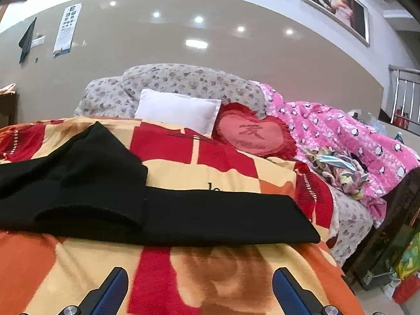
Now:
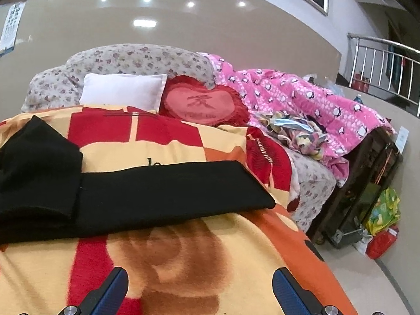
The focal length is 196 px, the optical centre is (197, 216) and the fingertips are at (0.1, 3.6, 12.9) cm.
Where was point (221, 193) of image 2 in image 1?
[275, 224]
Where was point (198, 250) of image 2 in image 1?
[252, 272]
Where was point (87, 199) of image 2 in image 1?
[152, 211]
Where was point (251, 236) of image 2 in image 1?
[298, 265]
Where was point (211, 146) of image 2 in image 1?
[265, 178]
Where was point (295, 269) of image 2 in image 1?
[332, 298]
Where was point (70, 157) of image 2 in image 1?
[134, 168]
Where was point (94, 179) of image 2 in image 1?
[158, 193]
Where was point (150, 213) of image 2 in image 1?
[214, 234]
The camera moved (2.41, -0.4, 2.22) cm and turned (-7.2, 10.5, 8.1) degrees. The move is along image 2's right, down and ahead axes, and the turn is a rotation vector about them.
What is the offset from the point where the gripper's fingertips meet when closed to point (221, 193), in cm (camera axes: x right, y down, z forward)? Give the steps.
Match in image 1: (275, 224)
Lens distortion: too large to triangulate
Depth ≈ 20.7 cm
Right of the camera = (x − centre x) × depth / focal length = (221 − 197) × 20.7 / 196 = 2.5 cm
Down from the camera = (y − centre y) × depth / focal length = (193 − 216) × 20.7 / 196 = -2.4 cm
From the fingertips = (right, down, depth) − fingertips = (2.5, -2.4, 20.7) − (0.1, 3.6, 12.9) = (2.4, -6.0, 7.8) cm
Would the fingertips close on that exact spot? no
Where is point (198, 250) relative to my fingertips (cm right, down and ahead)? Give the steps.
Match in image 1: (252, 272)
Lens distortion: too large to triangulate
Depth ≈ 16.9 cm
Right of the camera = (x − centre x) × depth / focal length = (198 − 197) × 16.9 / 196 = 0.1 cm
Down from the camera = (y − centre y) × depth / focal length = (250 − 216) × 16.9 / 196 = 2.9 cm
From the fingertips = (right, down, depth) − fingertips = (0.1, 2.9, 16.9) − (0.1, 3.6, 12.9) = (0.0, -0.7, 4.0) cm
Would the fingertips close on that exact spot? no
